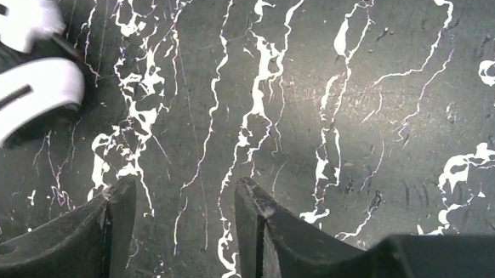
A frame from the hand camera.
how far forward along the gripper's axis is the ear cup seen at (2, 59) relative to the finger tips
119mm
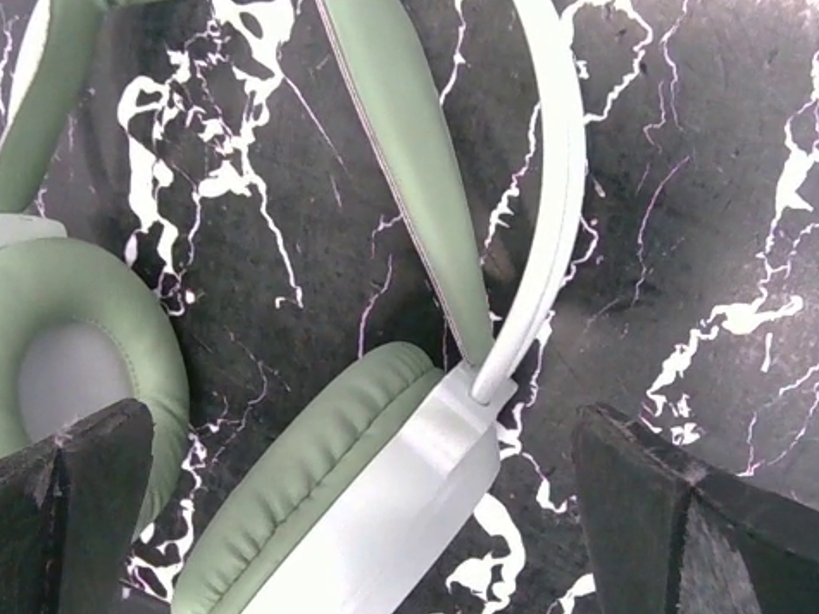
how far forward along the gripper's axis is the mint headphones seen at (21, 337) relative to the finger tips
51mm
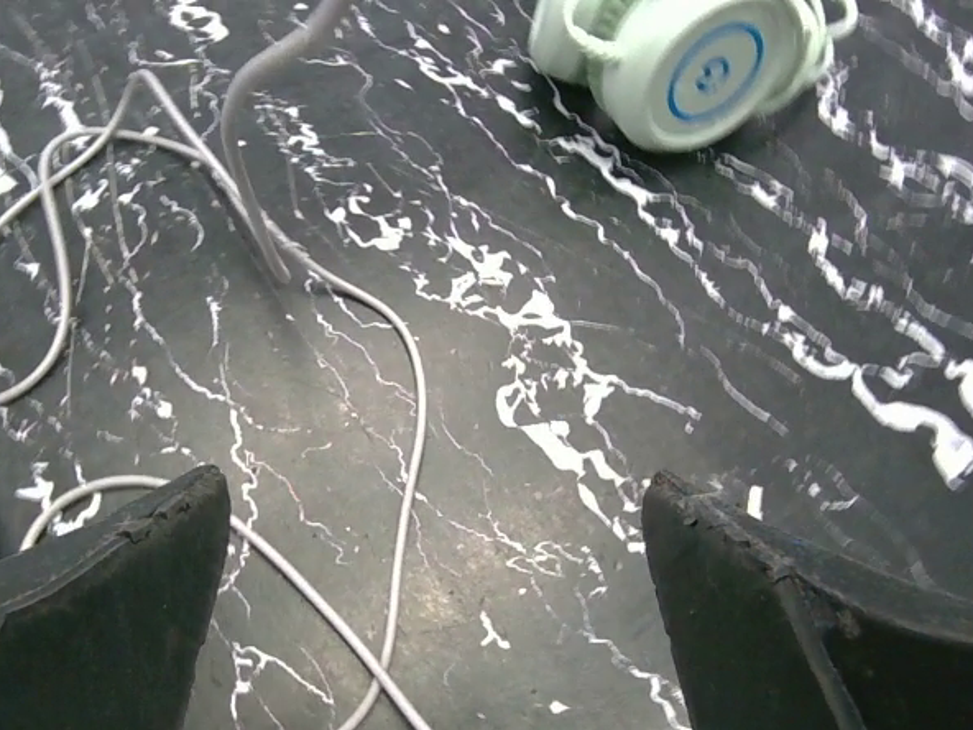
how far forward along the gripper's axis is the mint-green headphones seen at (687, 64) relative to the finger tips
261mm
